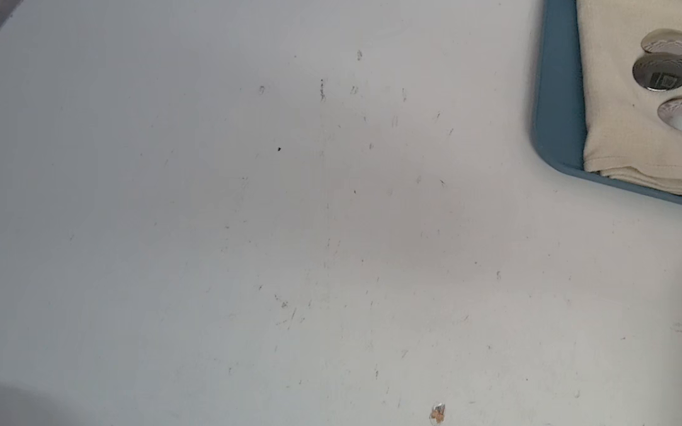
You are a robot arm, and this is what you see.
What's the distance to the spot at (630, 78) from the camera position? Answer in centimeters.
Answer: 33.2 centimeters.
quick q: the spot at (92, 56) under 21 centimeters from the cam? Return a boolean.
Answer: False
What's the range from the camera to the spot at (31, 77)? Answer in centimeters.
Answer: 36.1 centimeters.
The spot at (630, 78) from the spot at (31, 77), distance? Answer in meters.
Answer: 0.464 meters.
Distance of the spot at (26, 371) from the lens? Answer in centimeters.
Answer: 28.9 centimeters.
